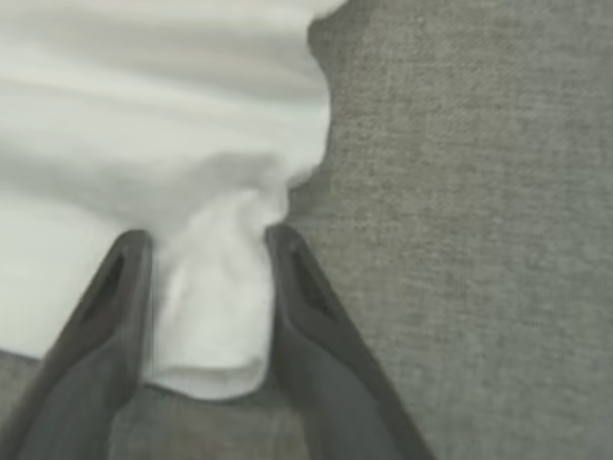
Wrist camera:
shallower of point (580, 443) and point (144, 6) - Point (580, 443)
point (127, 15) camera distance - 11.1 centimetres
estimated depth of point (119, 85) - 11.3 centimetres
closer one (point (358, 40), point (102, 353)) - Point (102, 353)
camera range to point (62, 151) - 10.3 centimetres
straight-line distance point (119, 85) to point (127, 15) - 1.5 centimetres
